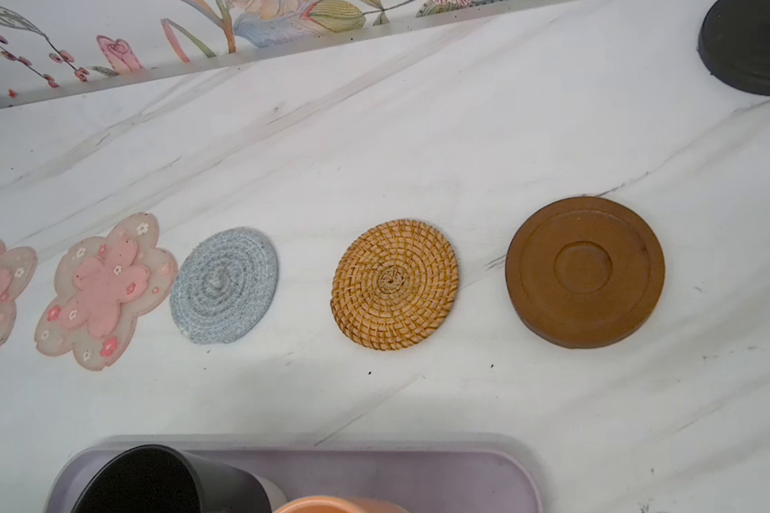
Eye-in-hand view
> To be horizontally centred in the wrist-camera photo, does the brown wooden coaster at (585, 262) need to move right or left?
left
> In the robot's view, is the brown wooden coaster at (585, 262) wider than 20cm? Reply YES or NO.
NO.
